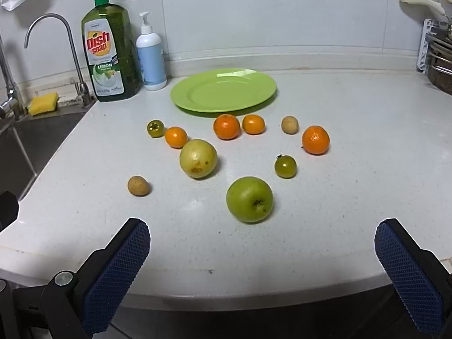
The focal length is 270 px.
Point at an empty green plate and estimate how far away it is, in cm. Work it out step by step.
Pixel: (223, 90)
Endpoints: (170, 96), (277, 88)
Apparent span = √((277 - 170)² + (96 - 88)²) = 107 px
Real span ≈ 22.0 cm
Distance = focal length · real span / apparent span = 270 · 22.0 / 107 = 55.5 cm
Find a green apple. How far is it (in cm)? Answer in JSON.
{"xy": [250, 199], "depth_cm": 27.2}
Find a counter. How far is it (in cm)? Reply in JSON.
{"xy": [392, 166], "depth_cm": 36.7}
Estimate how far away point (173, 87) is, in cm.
56.7
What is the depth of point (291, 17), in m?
0.638
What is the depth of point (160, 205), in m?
0.313
